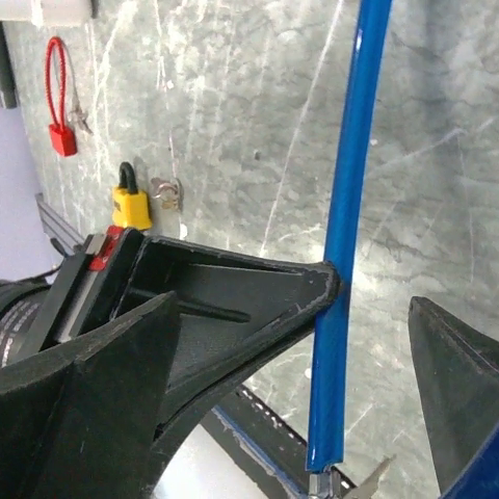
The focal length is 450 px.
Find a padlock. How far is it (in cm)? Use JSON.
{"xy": [63, 145], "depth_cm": 55.3}
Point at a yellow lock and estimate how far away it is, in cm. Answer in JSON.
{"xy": [131, 200], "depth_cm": 43.0}
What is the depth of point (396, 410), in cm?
27.3
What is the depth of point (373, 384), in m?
0.281
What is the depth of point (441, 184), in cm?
20.3
